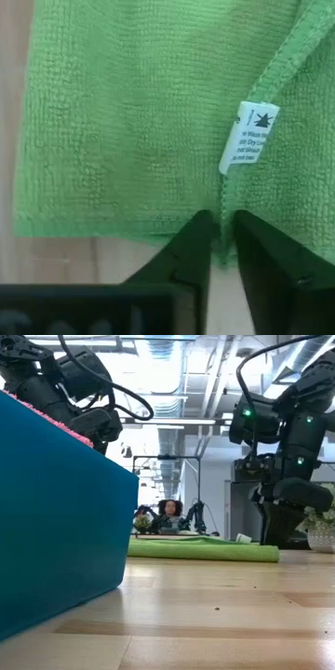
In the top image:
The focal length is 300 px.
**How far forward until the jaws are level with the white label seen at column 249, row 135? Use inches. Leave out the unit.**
0.2

